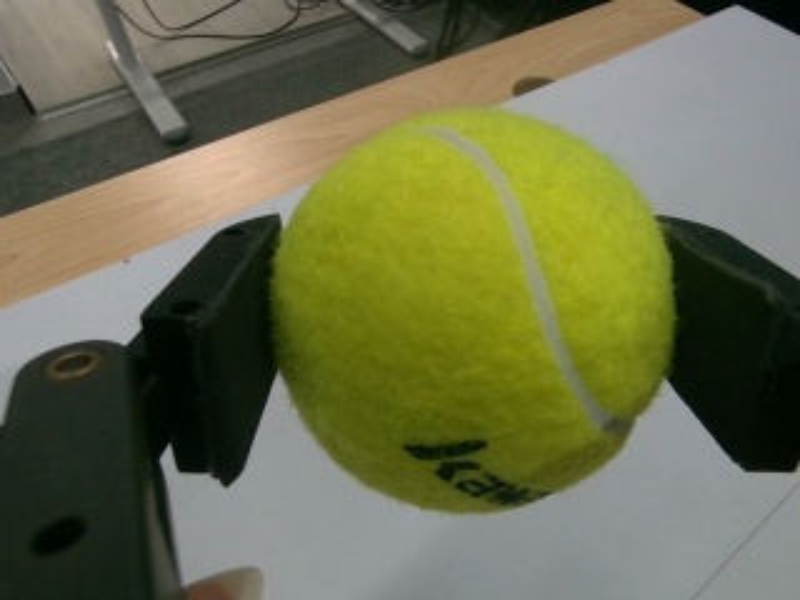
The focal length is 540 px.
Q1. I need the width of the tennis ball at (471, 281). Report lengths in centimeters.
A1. The real-world width of the tennis ball at (471, 281) is close to 5.4cm.

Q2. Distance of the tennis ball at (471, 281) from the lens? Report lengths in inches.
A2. The tennis ball at (471, 281) has a depth from the camera of 2.3in.

